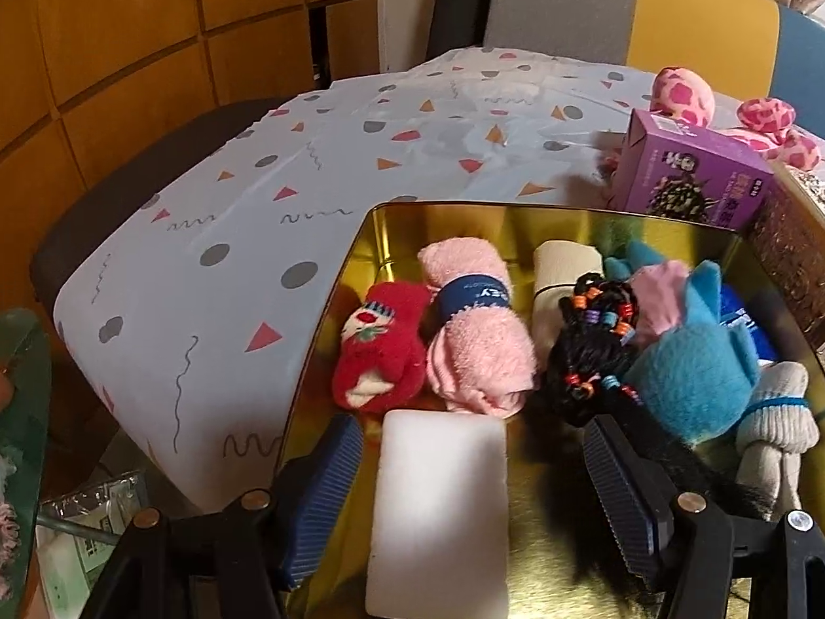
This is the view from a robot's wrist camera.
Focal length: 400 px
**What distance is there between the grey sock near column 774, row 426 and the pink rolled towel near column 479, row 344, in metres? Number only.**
0.160

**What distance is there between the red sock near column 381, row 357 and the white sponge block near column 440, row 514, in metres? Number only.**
0.075

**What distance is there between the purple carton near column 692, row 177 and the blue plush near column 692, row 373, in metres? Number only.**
0.173

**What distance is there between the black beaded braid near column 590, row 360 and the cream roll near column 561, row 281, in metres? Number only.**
0.076

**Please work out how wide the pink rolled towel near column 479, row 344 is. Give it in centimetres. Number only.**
4.6

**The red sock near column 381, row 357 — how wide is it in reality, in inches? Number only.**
1.7

